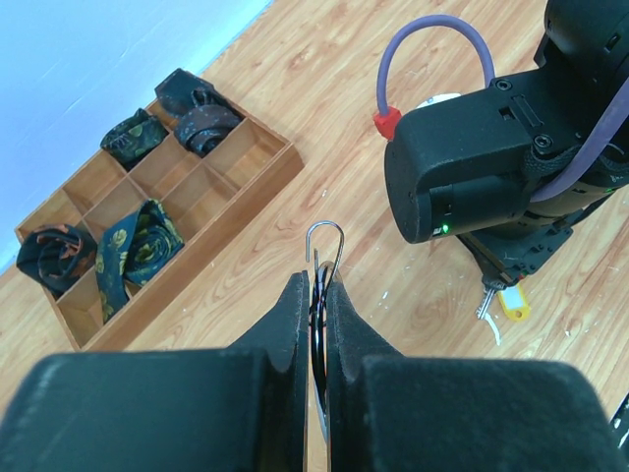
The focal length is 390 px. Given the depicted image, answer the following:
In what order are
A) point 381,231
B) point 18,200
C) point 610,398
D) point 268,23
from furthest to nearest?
point 268,23, point 18,200, point 381,231, point 610,398

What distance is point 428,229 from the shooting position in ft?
0.62

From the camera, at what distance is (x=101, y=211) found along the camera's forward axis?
20.76 inches

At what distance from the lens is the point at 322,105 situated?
1.784ft

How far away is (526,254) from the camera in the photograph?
276 millimetres

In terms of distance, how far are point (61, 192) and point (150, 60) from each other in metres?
0.25

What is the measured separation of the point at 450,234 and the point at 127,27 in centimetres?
59.6

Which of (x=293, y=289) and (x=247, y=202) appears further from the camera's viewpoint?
(x=247, y=202)

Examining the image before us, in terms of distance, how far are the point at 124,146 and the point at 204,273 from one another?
21.4cm

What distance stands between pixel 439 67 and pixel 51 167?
0.59 metres

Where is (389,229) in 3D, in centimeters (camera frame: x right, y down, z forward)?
(7.8, -1.1, 43.4)

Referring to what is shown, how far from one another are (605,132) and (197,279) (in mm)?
434

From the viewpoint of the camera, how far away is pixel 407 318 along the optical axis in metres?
0.39

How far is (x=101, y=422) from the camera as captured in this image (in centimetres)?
3.0

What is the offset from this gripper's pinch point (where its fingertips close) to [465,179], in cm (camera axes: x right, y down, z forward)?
(6.8, -4.6, 2.7)

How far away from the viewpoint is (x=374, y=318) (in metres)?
0.40

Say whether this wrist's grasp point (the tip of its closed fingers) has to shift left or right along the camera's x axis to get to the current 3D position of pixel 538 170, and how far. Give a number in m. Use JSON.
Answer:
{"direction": "right", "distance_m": 0.097}

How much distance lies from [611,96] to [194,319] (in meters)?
0.43

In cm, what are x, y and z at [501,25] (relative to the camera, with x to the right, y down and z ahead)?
(24.5, -29.0, 51.4)

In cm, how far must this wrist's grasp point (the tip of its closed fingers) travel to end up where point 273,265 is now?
31.3

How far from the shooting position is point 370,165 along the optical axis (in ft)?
1.57

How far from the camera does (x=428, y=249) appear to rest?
411mm

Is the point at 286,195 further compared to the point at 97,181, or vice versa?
the point at 97,181

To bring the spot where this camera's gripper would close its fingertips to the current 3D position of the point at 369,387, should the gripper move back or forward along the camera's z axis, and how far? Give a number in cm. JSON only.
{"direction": "back", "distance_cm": 11.6}

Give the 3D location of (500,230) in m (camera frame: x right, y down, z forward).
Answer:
(0.124, -0.006, 0.263)

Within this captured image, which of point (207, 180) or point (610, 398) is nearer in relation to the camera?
point (610, 398)

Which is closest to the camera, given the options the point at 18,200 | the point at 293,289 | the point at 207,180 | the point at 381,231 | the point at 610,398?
the point at 293,289
